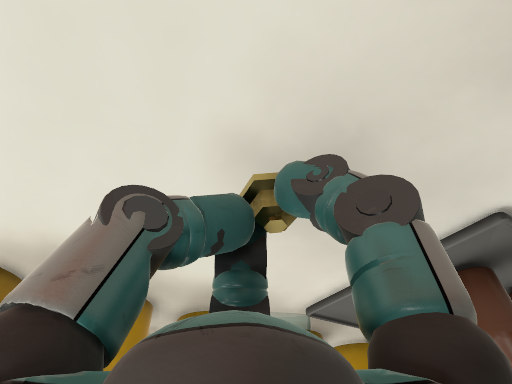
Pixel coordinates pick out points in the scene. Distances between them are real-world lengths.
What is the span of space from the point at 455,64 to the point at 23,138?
35.8 cm

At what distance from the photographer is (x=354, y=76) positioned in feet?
0.706

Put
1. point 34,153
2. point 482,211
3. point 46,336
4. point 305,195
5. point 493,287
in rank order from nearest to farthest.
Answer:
point 46,336
point 305,195
point 34,153
point 482,211
point 493,287

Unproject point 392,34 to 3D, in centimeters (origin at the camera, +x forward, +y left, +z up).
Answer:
(19.4, -9.2, 10.6)

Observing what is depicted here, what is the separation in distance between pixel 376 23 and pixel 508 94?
13.1 centimetres

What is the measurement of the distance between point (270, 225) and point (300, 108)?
0.471 feet

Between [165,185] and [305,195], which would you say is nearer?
[305,195]

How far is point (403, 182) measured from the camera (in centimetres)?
8.0

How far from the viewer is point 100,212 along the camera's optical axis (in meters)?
0.072

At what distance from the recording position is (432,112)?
0.238 metres

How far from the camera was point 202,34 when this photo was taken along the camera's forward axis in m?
0.193

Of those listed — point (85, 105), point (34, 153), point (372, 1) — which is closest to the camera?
point (372, 1)

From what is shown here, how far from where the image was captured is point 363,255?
71mm

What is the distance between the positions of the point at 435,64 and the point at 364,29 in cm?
6.3

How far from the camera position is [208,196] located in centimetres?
10.4

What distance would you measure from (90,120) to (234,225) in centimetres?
20.5

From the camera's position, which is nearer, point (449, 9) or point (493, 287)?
point (449, 9)

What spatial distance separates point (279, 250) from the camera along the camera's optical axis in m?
0.398

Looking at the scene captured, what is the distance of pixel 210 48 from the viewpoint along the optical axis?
19.9 centimetres

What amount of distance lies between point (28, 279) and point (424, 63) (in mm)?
252

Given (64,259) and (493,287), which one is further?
(493,287)

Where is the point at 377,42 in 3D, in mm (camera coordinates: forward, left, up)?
(198, -84, 103)

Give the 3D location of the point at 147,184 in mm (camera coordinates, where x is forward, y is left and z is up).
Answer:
(299, 113, 8)
